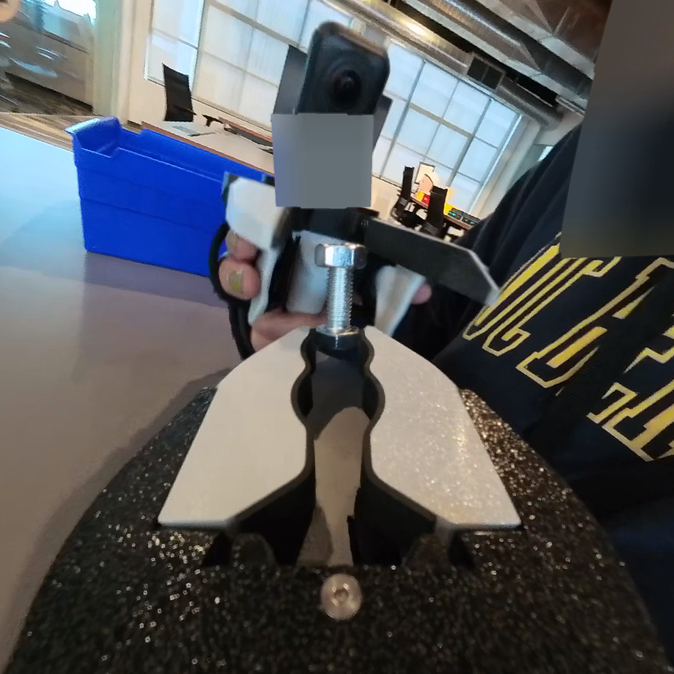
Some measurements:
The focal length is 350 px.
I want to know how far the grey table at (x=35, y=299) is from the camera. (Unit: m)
approximately 0.259 m
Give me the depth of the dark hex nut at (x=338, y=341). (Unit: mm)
approximately 129 mm
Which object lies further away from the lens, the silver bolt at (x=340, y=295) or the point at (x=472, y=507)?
the silver bolt at (x=340, y=295)
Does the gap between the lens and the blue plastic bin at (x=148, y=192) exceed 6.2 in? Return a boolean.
true
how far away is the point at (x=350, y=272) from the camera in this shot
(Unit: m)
approximately 0.127 m
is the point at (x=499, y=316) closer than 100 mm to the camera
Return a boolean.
false
